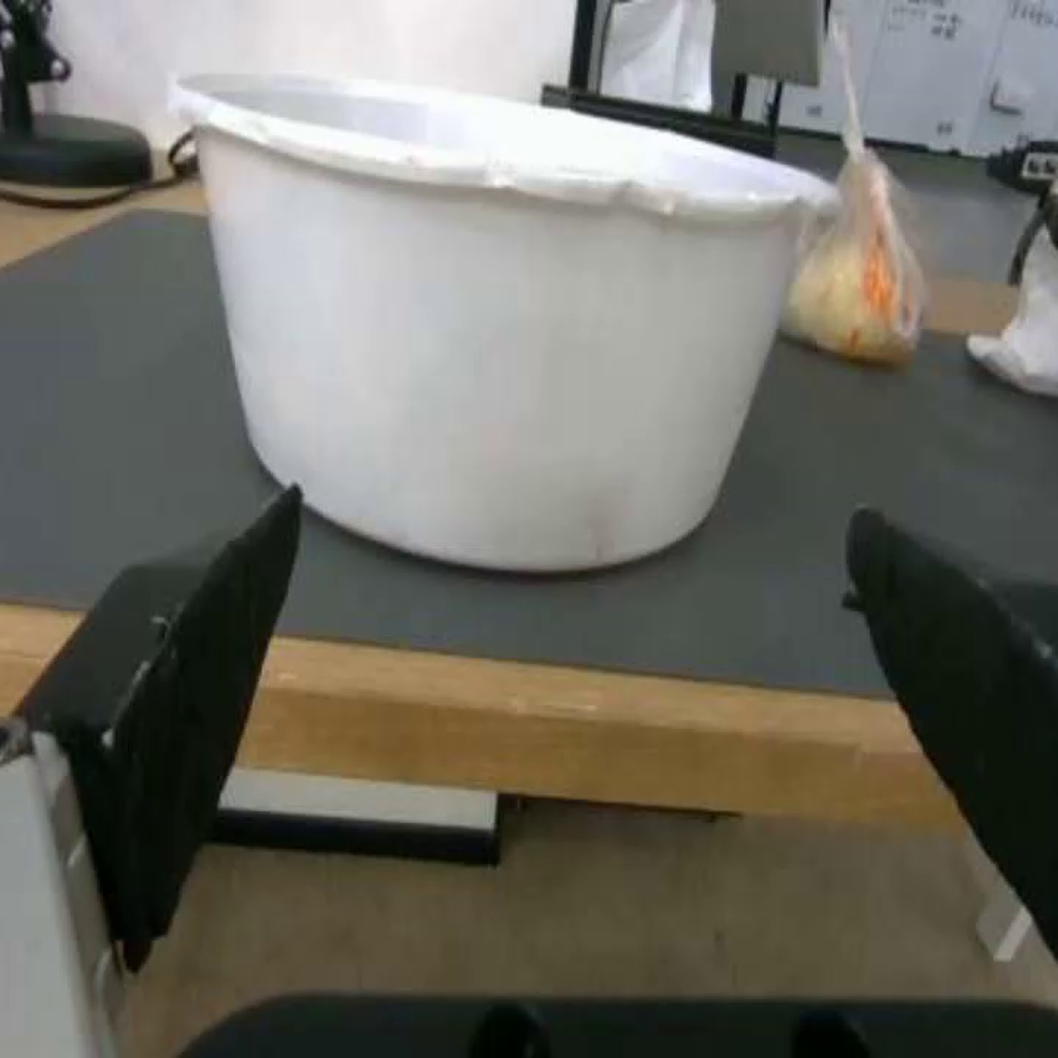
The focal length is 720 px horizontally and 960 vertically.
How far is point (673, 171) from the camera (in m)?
0.324
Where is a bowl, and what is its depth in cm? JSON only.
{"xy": [488, 307], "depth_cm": 17.5}
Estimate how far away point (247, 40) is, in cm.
73.0
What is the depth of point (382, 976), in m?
0.978
